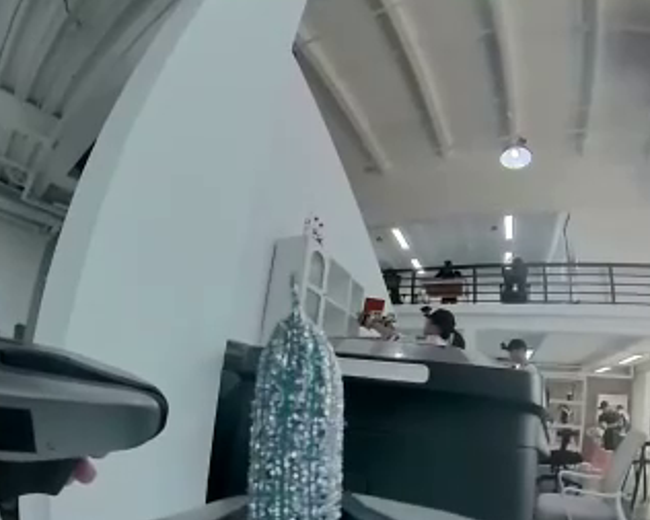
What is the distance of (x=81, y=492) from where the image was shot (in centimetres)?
22.6

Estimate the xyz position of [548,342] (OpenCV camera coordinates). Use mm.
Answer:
(4256, 1346, 5029)

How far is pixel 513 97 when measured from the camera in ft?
14.630

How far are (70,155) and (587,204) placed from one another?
7.236 meters

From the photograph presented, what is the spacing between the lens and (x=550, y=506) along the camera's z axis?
1.194m

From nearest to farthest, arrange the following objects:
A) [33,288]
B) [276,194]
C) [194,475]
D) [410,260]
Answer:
[194,475] → [276,194] → [33,288] → [410,260]

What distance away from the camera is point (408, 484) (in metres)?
0.351

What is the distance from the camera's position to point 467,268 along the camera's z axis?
602.7 centimetres

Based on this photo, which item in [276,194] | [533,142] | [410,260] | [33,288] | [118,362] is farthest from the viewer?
[410,260]

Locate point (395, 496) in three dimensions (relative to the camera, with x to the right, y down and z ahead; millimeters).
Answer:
(106, 325, 345)

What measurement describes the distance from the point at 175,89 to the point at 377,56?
4.758 meters

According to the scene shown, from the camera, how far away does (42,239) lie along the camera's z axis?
9.164 ft

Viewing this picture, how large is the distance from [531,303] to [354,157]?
4.289 meters

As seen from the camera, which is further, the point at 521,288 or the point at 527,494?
the point at 521,288

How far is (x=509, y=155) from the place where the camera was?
514.9 cm

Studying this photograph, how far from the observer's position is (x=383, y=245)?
666.3cm

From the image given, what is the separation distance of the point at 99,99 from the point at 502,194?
6083 millimetres

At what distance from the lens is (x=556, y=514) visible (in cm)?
112.6

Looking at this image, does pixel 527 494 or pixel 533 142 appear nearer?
pixel 527 494

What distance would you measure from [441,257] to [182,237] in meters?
6.620

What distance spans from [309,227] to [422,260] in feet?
16.081

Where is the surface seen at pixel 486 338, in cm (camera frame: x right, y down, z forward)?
(308.9, 136.5, 538.6)
